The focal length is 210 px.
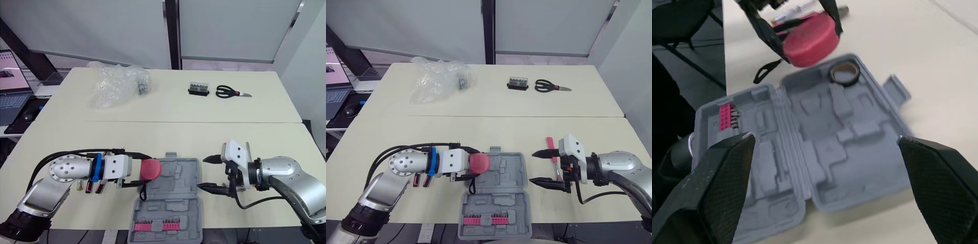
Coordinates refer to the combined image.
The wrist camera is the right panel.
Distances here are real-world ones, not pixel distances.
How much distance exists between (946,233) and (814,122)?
204mm

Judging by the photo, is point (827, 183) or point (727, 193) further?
point (827, 183)

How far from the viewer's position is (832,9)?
0.201 meters

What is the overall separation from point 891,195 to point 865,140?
0.203 feet

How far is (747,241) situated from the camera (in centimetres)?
18.8

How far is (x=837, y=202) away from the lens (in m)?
0.197

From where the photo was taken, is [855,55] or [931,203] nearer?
[931,203]

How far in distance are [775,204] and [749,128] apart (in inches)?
4.43

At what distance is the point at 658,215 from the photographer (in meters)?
0.052

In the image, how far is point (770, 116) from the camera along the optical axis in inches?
11.04

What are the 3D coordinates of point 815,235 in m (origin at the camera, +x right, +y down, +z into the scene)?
(0.000, 0.108, 0.197)

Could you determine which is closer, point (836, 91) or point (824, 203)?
point (824, 203)

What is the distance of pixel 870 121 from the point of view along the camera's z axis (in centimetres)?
23.9

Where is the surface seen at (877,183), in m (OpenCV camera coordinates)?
(0.062, 0.061, 0.206)

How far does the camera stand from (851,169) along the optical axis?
0.724ft

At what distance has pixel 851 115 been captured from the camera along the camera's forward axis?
255 mm

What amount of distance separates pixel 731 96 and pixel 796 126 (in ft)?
0.382
